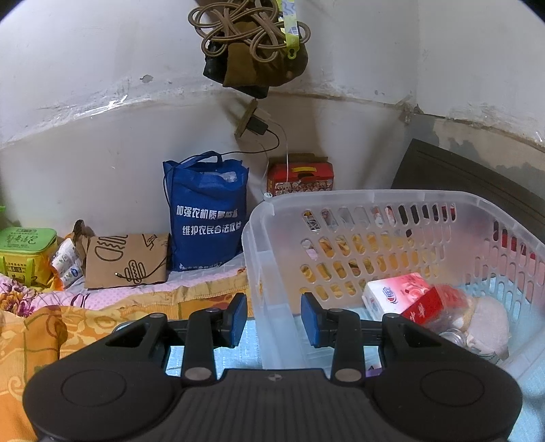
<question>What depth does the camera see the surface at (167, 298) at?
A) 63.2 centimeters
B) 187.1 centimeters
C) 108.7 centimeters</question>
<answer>A</answer>
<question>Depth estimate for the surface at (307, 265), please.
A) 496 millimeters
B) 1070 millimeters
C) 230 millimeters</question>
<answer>C</answer>
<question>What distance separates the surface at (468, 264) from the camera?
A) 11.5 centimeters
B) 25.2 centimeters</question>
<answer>B</answer>
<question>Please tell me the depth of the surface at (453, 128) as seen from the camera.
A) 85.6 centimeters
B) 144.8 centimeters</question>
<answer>A</answer>
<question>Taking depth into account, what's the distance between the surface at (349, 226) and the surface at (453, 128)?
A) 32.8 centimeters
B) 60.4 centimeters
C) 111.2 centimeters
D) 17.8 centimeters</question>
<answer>C</answer>
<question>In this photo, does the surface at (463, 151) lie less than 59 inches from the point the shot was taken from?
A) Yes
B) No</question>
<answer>A</answer>
